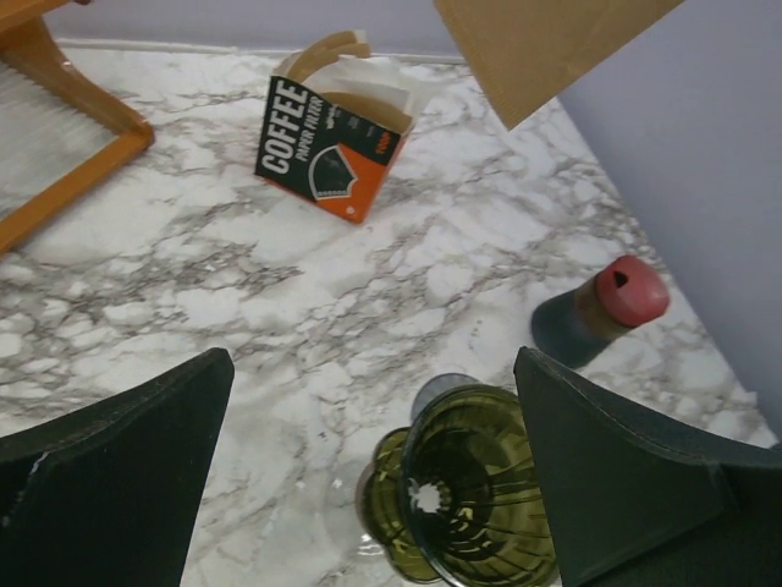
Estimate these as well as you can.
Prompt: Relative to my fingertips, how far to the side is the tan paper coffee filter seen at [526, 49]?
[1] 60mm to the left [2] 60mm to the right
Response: [2]

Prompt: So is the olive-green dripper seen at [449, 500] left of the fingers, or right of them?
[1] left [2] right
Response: [2]

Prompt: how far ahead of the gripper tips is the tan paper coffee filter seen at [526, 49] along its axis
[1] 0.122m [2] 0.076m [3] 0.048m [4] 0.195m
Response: [1]

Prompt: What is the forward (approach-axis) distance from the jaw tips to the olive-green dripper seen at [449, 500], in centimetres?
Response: 1.9cm

